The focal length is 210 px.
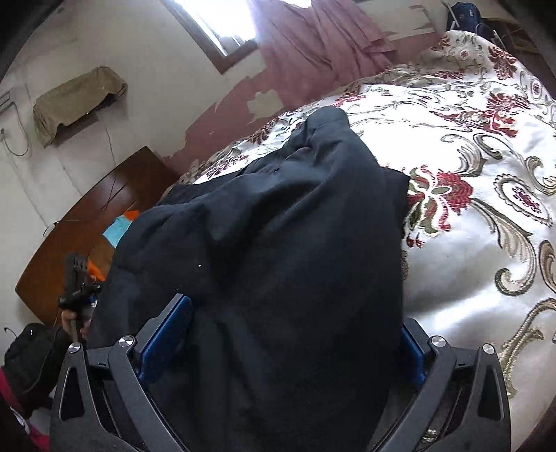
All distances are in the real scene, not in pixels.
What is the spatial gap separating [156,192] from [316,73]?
131.8cm

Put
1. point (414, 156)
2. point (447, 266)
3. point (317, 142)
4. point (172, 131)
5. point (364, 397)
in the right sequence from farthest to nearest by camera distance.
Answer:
point (172, 131)
point (414, 156)
point (317, 142)
point (447, 266)
point (364, 397)

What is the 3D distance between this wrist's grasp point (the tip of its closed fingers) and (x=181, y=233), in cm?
7.5

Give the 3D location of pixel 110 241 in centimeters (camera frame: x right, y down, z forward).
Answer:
(-93.4, 3.2, 91.6)

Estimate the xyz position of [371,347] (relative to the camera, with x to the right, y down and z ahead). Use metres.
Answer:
(0.037, 0.045, 0.071)

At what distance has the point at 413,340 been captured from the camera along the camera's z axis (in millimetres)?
66

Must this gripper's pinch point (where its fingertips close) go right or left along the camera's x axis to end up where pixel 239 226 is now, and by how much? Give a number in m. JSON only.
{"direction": "left", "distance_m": 0.022}

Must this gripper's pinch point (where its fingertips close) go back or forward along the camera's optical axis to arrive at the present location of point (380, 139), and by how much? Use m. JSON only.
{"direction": "forward", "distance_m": 0.066}

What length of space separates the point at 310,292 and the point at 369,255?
2.8 cm

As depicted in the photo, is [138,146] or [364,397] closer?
[364,397]

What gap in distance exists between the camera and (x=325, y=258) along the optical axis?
0.279 feet

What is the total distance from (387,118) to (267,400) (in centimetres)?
32.0

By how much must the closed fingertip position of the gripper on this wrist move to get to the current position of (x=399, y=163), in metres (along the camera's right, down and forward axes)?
(0.101, -0.098, 0.026)

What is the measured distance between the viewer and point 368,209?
9.0 cm

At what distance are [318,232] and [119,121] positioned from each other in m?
1.971

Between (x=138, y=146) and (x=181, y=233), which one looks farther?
(x=138, y=146)

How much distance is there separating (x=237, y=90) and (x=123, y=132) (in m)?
1.029

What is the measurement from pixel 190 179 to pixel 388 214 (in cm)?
139.2

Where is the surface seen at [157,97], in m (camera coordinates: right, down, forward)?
(-0.891, -1.010, 1.142)

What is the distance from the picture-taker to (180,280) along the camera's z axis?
122 millimetres

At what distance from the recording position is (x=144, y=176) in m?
1.327

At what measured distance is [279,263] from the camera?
95 mm

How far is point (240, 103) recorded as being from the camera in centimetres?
111.9

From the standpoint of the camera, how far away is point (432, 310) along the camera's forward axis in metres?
0.077

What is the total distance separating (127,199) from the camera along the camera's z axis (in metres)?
1.174

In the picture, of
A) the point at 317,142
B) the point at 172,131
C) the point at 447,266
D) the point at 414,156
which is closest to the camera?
the point at 447,266

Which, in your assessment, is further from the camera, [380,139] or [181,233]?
[380,139]
